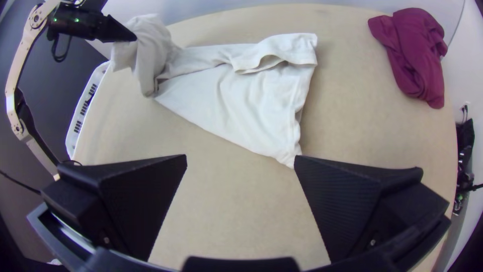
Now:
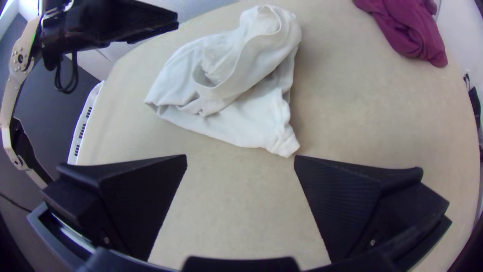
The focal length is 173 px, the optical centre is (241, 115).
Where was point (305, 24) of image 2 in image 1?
[323, 46]
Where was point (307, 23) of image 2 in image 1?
[325, 45]
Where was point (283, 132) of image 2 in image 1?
[292, 149]
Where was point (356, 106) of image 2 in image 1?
[355, 133]
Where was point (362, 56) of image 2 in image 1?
[369, 87]
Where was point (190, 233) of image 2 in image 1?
[198, 224]
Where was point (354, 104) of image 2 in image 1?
[354, 130]
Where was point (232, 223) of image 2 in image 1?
[238, 217]
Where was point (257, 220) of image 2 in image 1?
[260, 217]
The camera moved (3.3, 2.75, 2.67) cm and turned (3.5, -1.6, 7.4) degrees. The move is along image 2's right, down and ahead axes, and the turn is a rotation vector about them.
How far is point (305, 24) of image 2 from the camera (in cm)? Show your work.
Same point in image 1: (323, 46)
Lens distortion: too large to triangulate
Estimated depth ≈ 26.7 cm
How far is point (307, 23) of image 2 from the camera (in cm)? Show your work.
Same point in image 1: (325, 45)
Lens distortion: too large to triangulate
Estimated depth ≈ 26.6 cm
